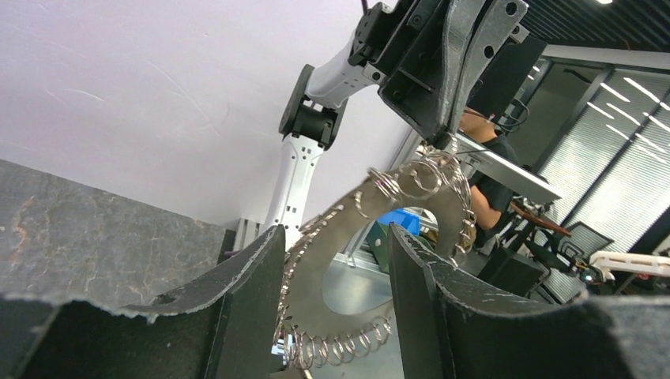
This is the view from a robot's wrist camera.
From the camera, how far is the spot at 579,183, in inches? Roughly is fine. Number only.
157

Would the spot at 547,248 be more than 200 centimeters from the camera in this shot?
yep

